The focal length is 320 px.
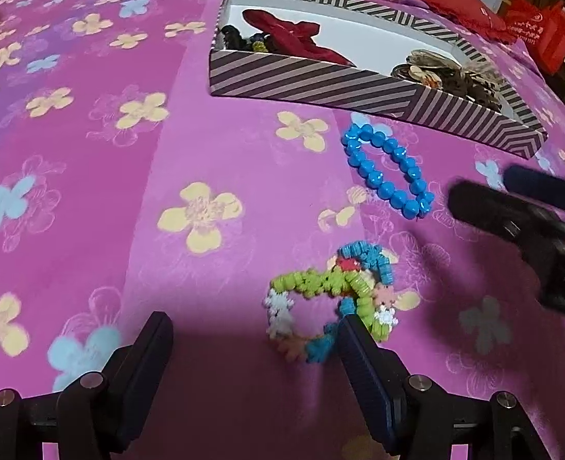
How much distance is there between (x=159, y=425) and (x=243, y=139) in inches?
6.27

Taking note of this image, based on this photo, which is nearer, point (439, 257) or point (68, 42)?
point (439, 257)

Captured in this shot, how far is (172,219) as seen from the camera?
148 millimetres

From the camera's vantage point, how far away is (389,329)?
0.428 feet

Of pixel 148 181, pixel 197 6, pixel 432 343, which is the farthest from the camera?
pixel 197 6

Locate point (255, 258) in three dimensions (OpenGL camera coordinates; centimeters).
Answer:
(-1.2, -1.3, -14.5)

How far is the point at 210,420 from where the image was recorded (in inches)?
4.07

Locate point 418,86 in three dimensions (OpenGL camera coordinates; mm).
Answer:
(101, 104, -200)

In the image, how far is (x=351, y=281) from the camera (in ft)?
0.429

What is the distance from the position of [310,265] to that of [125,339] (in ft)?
0.293

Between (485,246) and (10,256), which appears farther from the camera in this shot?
(485,246)

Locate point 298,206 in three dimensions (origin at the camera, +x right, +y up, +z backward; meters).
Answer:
(0.009, 0.013, -0.166)

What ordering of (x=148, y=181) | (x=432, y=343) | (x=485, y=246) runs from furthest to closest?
(x=485, y=246)
(x=148, y=181)
(x=432, y=343)

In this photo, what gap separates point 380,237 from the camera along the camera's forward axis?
0.540 ft

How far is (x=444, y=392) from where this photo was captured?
0.069 m

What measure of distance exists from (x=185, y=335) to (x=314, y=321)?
0.055m

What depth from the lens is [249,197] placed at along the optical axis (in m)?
0.164

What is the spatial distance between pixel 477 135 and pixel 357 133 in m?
0.137

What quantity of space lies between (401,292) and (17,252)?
0.651 ft

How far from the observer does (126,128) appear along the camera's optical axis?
0.584ft

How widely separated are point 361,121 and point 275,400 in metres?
0.192

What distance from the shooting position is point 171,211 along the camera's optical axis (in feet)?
0.495

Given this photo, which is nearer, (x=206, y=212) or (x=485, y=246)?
(x=206, y=212)
